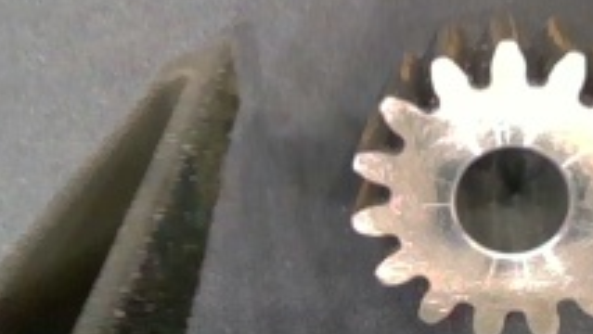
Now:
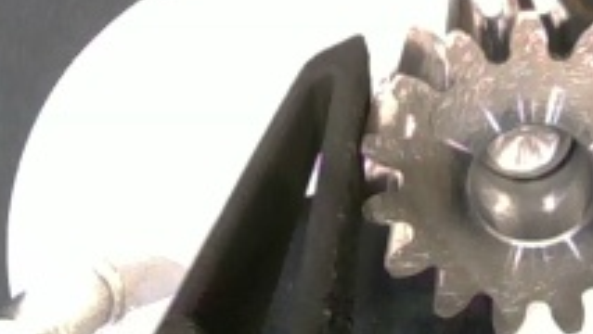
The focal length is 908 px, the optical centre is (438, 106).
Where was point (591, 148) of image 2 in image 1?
moved
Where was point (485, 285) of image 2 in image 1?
moved
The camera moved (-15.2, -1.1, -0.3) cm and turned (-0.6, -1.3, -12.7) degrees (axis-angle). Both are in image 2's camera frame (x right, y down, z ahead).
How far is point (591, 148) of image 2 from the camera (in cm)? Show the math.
Match in image 1: it moved, so can't triangulate
Estimated depth ≈ 10.8 cm
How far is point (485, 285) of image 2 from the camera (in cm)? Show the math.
Match in image 1: it moved, so can't triangulate
Estimated depth ≈ 11.5 cm
